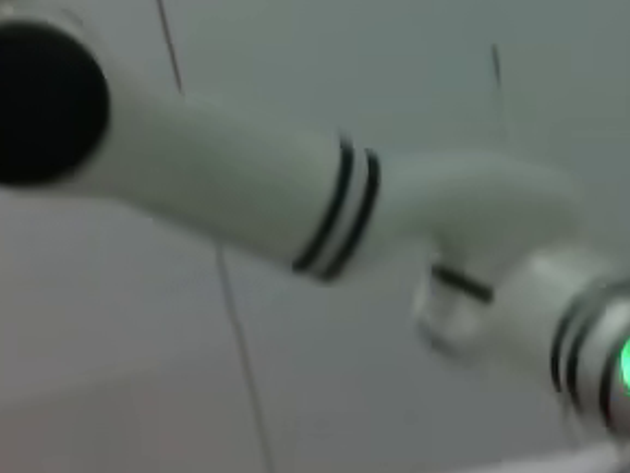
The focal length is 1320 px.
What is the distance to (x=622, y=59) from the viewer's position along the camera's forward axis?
4.645 ft

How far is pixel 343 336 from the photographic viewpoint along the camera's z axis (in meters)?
1.54

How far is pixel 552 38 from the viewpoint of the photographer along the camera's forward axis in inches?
55.99

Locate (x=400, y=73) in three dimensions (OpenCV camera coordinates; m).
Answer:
(0.094, -0.182, 1.460)

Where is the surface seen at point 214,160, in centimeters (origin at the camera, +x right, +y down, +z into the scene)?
(-3.7, -2.9, 49.6)

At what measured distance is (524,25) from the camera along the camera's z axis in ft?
4.67

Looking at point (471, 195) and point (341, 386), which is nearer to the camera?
point (471, 195)

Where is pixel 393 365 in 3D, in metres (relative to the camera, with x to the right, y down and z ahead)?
(0.091, 0.149, 1.535)

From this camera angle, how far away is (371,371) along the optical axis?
1541 mm

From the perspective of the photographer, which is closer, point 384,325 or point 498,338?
point 498,338

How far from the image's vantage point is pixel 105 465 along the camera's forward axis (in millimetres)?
1624

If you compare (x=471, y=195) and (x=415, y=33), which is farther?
(x=415, y=33)

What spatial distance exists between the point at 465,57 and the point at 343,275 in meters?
0.95

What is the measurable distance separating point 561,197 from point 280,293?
102.8 cm

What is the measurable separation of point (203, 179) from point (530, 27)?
989mm

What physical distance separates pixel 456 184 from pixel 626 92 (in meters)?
0.96

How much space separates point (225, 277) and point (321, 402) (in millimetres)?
184

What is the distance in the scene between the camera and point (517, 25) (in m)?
1.43

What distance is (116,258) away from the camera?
1561 millimetres

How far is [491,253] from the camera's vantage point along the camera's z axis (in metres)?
0.51

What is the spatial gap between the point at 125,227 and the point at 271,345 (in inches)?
8.49
